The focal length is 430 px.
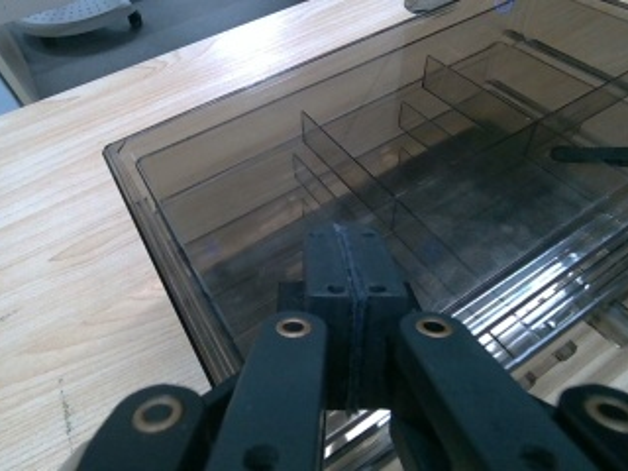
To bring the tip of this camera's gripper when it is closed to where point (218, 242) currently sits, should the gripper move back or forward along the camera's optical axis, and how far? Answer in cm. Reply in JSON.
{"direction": "forward", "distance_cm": 11.9}

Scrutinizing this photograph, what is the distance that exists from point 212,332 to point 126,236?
7.81 inches

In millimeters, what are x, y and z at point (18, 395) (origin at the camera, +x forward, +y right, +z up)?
(203, -147, -80)

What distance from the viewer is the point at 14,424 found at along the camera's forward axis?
19.5cm

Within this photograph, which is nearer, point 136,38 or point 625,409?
point 625,409

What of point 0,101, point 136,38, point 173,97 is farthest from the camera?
point 136,38

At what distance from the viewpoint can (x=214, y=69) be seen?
0.37 metres

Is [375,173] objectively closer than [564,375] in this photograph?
No

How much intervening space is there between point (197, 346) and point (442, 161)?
22.4cm

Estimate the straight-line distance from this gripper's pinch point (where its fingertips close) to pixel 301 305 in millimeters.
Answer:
28

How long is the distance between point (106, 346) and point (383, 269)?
18.5 centimetres

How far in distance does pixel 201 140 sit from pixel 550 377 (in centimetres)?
19.1

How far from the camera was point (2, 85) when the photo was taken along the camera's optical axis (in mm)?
1076

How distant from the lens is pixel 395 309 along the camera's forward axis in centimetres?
8.1

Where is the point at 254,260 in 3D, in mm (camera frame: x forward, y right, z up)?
(230, -33, -13)

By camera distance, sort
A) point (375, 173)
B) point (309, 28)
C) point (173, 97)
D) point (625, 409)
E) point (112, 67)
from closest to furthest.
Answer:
point (625, 409) < point (375, 173) < point (173, 97) < point (309, 28) < point (112, 67)

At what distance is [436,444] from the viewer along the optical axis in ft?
0.21

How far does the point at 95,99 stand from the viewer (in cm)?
35.0

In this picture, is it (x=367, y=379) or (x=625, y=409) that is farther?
(x=367, y=379)

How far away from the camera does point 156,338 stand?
21.9 cm

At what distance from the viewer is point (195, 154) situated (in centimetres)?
18.3

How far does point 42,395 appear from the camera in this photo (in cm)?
20.3

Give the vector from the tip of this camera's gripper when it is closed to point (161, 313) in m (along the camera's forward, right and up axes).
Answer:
(0.114, -0.087, -0.035)

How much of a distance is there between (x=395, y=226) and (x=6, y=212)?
10.11 inches

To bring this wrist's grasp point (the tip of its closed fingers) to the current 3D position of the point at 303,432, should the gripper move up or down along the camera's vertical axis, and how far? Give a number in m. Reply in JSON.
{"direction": "down", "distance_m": 0.016}

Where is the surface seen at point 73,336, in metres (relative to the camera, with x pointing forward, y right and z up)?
(0.221, -0.129, -0.054)

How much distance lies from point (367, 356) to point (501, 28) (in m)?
0.24
